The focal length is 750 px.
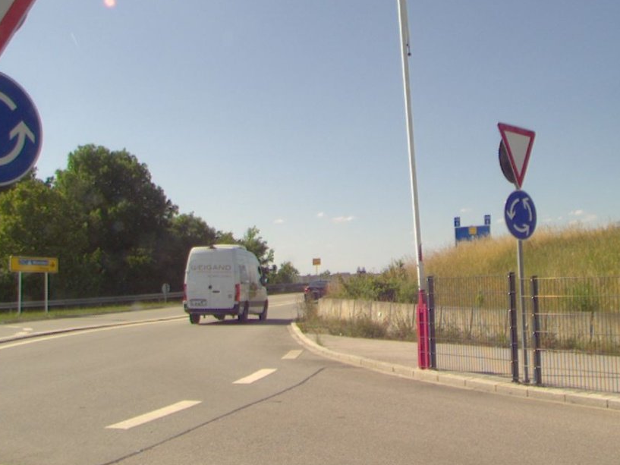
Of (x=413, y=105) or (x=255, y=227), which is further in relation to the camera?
(x=255, y=227)

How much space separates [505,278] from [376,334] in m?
5.76

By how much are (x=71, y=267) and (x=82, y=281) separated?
3.83 ft

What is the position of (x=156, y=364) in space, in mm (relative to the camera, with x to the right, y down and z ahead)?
(-2486, 2076, 12332)

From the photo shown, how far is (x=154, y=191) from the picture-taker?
6820 centimetres

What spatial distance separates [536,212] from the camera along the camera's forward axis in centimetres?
899

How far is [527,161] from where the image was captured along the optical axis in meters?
8.99

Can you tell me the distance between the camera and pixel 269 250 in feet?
244

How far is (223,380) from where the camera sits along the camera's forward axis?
10310mm

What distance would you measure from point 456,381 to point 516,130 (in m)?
3.13

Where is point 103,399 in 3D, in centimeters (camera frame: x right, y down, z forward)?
(-241, 189, 891)

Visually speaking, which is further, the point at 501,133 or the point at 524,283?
the point at 524,283

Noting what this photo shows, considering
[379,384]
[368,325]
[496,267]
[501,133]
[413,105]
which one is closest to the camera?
[501,133]

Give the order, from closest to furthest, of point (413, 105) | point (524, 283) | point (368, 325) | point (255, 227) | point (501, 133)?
1. point (501, 133)
2. point (413, 105)
3. point (368, 325)
4. point (524, 283)
5. point (255, 227)

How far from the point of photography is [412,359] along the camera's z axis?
12.3 m

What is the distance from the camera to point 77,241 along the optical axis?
53005 mm

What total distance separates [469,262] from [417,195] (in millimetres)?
13533

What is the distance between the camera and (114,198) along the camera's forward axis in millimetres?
66427

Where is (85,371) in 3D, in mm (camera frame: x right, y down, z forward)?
(-3439, 2067, 11710)

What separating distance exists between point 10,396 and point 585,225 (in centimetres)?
2019

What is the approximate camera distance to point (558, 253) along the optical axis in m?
20.8

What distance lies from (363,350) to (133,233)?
54.3 m

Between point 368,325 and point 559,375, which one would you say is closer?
point 559,375
